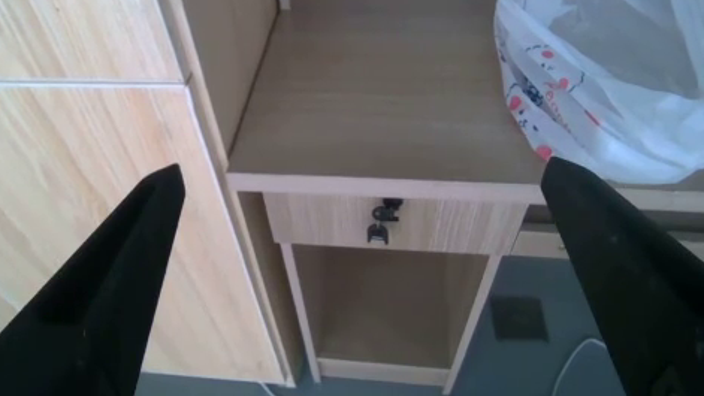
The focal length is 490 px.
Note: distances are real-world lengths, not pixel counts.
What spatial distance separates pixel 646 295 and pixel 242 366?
83.9cm

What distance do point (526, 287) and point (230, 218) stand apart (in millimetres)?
790

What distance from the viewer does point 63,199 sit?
1.695ft

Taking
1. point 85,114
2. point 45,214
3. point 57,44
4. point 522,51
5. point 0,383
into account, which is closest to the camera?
point 0,383

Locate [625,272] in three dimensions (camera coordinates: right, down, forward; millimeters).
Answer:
(54, 15, 100)

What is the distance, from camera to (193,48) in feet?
1.273

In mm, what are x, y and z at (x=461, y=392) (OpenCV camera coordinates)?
(217, 387, 982)

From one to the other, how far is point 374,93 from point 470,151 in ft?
0.418

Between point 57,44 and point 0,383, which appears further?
point 57,44

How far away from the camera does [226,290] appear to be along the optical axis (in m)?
0.643

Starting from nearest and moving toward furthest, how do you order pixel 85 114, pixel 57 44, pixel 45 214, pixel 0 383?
pixel 0 383, pixel 57 44, pixel 85 114, pixel 45 214

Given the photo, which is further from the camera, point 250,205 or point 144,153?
point 250,205

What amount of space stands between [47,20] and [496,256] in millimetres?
518

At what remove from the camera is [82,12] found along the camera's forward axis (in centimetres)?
34.9

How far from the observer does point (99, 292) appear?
86mm

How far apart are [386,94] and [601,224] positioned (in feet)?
1.474

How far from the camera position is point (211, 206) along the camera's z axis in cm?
51.2

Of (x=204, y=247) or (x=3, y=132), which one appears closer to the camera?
(x=3, y=132)

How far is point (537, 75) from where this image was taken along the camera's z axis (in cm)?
47.2

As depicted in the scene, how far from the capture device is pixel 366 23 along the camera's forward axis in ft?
2.037

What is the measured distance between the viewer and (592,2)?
599mm

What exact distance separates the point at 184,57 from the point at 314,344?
57.6 cm

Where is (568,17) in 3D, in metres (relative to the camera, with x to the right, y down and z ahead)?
(0.261, -0.218, 0.604)
